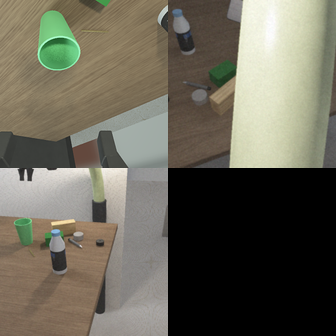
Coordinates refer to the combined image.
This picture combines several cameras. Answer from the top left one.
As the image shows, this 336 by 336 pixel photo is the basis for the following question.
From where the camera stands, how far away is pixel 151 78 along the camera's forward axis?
59.0 cm

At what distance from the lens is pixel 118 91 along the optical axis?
61.6cm

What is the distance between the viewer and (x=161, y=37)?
428 millimetres

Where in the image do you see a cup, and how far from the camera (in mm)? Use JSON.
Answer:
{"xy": [57, 47], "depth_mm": 307}

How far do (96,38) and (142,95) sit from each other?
0.443 meters

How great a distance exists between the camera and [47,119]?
670mm

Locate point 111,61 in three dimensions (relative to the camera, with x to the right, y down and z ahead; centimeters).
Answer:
(8.2, -6.9, 45.4)

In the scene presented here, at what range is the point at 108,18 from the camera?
34.0 centimetres

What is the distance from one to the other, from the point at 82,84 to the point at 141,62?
211mm

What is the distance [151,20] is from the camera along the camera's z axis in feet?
1.227

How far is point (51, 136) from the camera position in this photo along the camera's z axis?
0.891 meters

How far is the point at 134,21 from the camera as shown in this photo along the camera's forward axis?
364mm

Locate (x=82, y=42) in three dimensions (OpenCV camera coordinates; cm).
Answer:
(-0.4, -10.6, 37.0)

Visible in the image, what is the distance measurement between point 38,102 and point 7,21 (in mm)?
323
